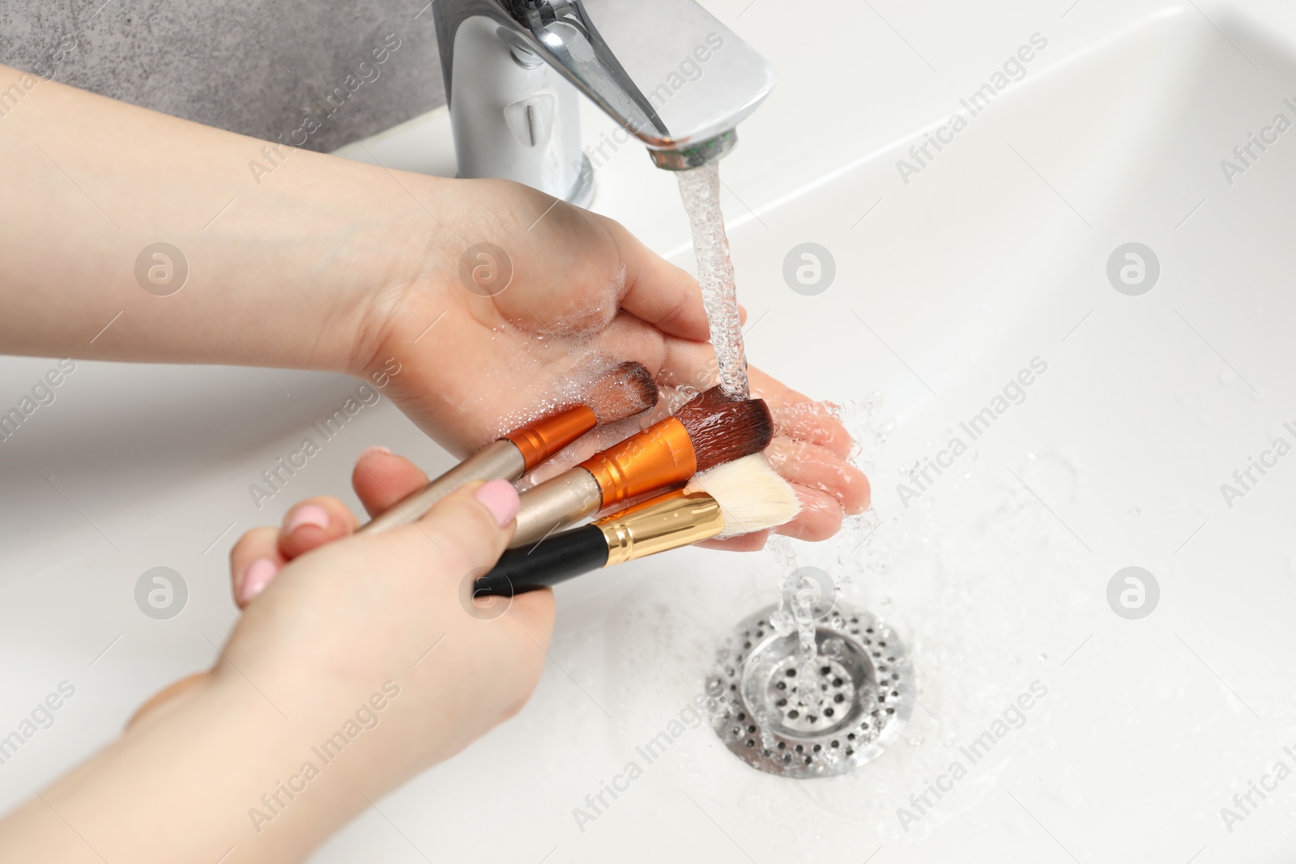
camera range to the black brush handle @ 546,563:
406 millimetres
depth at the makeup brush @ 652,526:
440 millimetres
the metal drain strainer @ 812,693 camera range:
512 millimetres
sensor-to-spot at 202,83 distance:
497 millimetres
